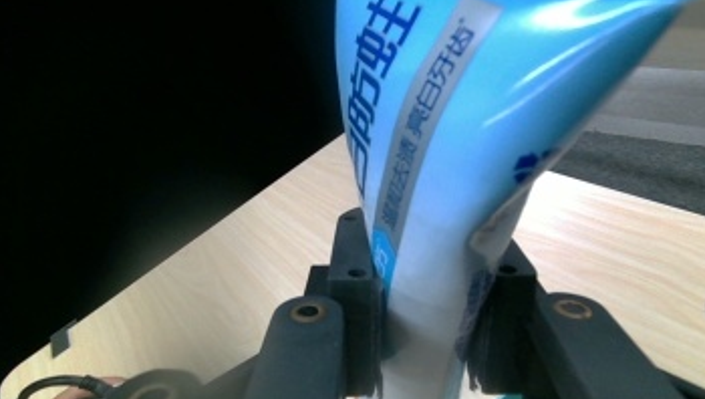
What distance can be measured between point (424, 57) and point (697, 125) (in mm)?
1686

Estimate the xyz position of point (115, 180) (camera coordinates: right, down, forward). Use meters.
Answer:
(-0.425, -0.034, 0.809)

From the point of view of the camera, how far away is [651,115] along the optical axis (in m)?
1.456

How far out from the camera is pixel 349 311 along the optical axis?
0.078 m

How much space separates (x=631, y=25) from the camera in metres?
0.043

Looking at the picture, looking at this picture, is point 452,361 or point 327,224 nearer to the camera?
point 452,361

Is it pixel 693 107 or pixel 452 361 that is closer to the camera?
pixel 452 361

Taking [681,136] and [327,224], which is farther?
[681,136]

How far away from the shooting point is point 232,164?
945mm

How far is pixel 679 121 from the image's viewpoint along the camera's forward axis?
1377mm

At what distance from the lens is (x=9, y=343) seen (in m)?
0.775

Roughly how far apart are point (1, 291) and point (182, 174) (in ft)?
1.140

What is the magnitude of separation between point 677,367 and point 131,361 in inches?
20.01

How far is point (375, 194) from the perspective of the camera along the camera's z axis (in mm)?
72

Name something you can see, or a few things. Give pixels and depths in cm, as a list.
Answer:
- blue tube [442, 146]: 5.9 cm

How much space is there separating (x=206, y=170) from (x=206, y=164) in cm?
1.3

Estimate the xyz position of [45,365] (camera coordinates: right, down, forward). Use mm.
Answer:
(-366, 199, 531)

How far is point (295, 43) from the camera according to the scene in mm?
962
